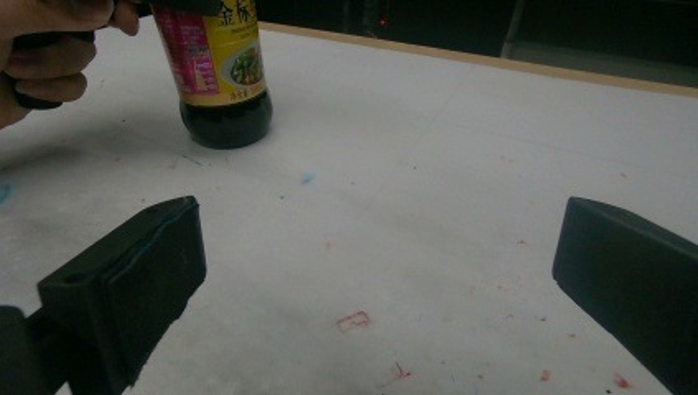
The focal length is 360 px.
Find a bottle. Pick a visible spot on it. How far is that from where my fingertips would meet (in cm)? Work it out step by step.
Where the fingertips would meet: pixel (376, 218), depth ≈ 11.2 cm
Bottle: pixel (223, 74), depth ≈ 22.6 cm
Forward = object depth − fingertip depth = 22.6 − 11.2 = 11.4 cm
Right of the fingertips ≈ -8.8 cm
Down from the fingertips ≈ -8.4 cm
Distance = √(forward² + right² + down²) = √(11.4² + (-8.8)² + (-8.4)²) = 16.7 cm
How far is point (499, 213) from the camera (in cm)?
20.7
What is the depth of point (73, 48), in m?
0.210
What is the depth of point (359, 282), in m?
0.169
